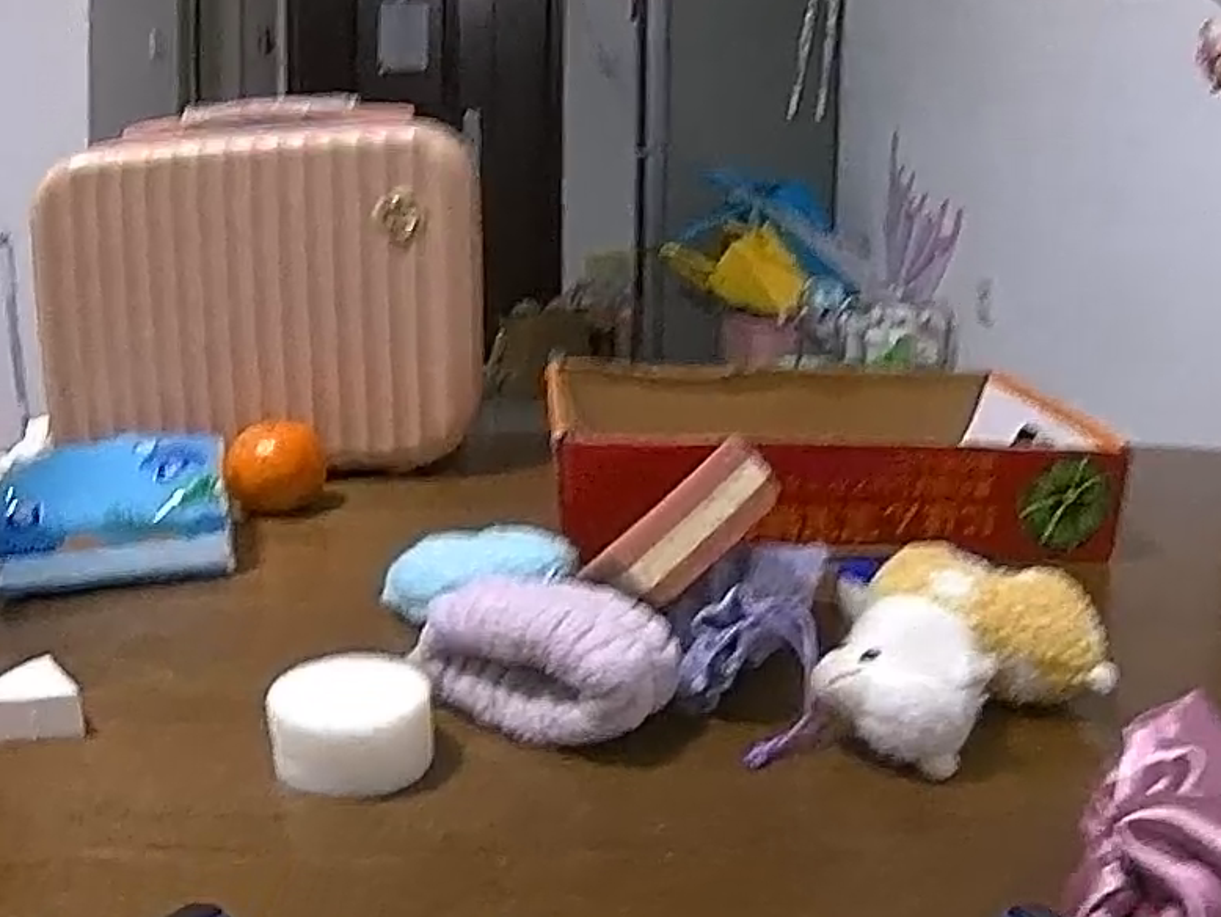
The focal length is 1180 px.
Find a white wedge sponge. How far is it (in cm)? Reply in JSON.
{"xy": [32, 699], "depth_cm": 43.1}
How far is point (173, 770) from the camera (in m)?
0.421
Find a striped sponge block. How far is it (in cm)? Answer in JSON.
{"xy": [680, 518], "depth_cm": 46.1}
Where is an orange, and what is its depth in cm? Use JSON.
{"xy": [275, 463], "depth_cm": 69.0}
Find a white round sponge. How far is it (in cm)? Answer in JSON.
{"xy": [350, 723], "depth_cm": 39.9}
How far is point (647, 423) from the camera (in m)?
0.824
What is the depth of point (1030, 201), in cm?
187.2
